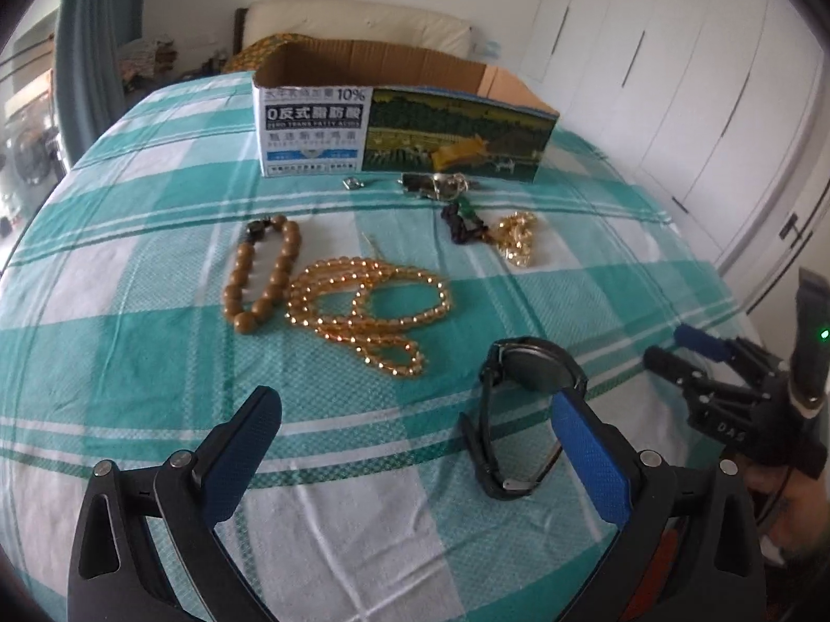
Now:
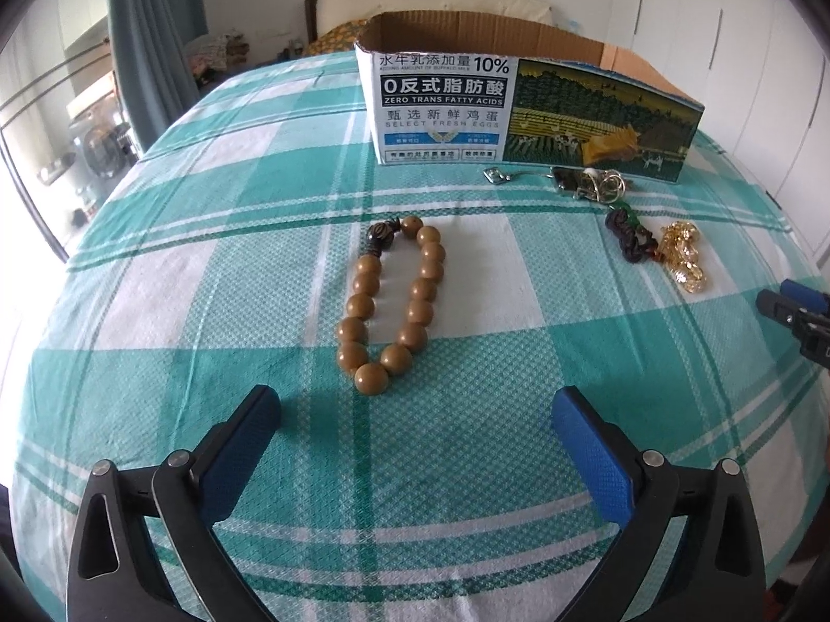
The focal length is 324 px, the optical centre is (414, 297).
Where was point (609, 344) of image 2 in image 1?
[422, 301]
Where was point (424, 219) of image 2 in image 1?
[289, 217]
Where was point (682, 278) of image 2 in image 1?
[510, 255]
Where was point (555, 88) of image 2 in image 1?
[405, 109]
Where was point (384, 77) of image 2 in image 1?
[268, 107]
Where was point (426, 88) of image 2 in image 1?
[299, 115]
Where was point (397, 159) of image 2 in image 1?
[277, 172]
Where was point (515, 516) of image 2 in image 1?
[336, 421]
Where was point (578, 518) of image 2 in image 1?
[391, 428]
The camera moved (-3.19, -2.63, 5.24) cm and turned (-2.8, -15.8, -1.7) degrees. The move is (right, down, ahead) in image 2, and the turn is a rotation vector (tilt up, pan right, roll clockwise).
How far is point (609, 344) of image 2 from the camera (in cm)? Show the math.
Match in image 1: (422, 301)
Lens distortion: too large to triangulate
Estimated depth: about 12.5 cm
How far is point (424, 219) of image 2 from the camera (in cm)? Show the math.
Match in image 1: (289, 217)
Lens distortion: too large to triangulate
Estimated depth: about 17.3 cm
